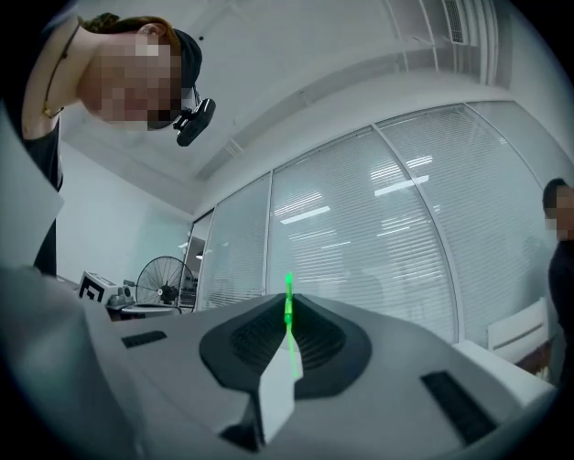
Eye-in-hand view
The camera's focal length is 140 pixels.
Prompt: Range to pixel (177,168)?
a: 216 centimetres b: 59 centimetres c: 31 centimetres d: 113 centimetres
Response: a

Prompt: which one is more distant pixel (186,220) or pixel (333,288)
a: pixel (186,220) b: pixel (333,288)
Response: a

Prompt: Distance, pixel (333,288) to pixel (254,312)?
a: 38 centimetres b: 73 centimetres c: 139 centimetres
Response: b

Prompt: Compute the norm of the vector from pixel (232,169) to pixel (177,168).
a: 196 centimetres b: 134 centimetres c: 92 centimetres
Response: b

